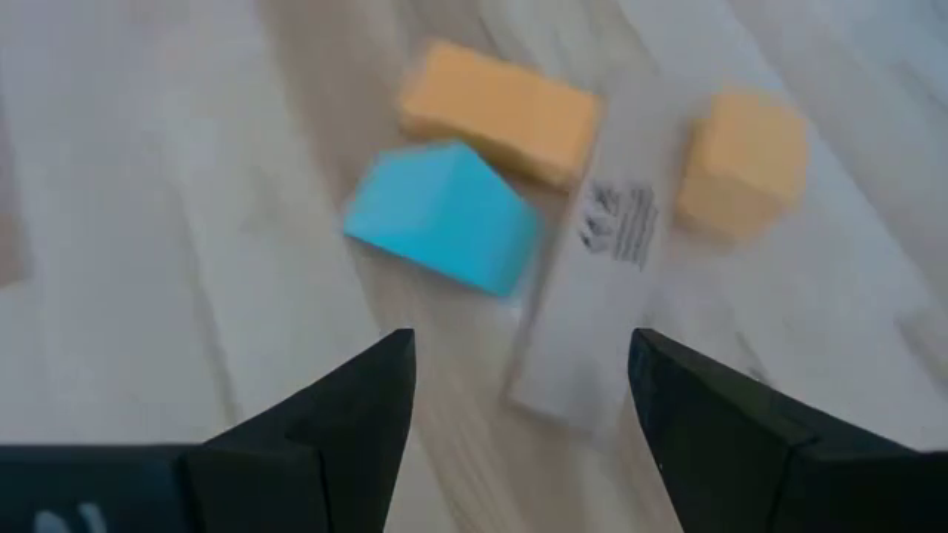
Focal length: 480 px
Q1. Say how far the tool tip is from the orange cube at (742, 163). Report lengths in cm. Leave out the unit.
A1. 8.3

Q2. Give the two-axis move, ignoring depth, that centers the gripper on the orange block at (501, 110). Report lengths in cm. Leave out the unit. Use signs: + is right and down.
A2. -0.4, -5.0

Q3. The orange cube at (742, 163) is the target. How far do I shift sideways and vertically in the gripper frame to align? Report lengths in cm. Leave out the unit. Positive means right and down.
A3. 6.3, -3.7

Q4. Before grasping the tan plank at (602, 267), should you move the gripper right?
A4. Yes.

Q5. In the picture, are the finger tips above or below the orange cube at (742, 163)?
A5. Below.

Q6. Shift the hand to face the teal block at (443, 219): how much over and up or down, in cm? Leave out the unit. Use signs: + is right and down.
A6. -2.0, -2.3

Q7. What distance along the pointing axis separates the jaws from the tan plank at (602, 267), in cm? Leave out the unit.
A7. 4.8

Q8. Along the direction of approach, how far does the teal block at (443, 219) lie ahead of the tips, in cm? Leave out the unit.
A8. 2.9

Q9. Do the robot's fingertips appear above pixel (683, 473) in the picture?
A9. Yes.

